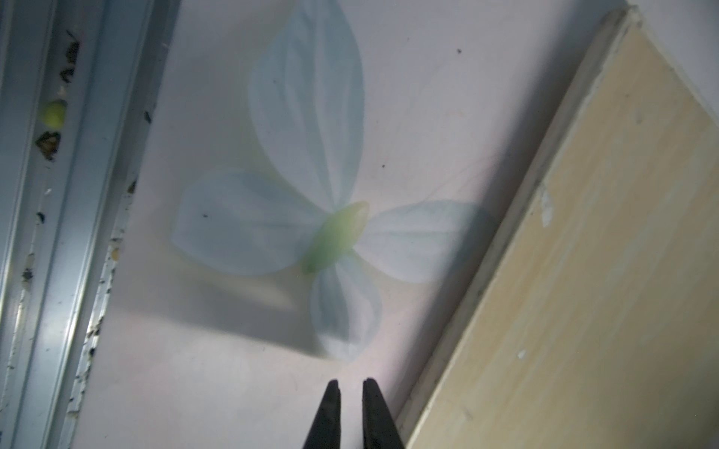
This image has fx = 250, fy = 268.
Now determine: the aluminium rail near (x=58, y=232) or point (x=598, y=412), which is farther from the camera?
point (x=598, y=412)
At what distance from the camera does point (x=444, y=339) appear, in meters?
0.117 m
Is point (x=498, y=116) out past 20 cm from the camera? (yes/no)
no
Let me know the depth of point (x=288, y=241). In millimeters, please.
92 mm
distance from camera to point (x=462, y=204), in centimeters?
10.4 cm
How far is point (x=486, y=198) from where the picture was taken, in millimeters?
106 mm
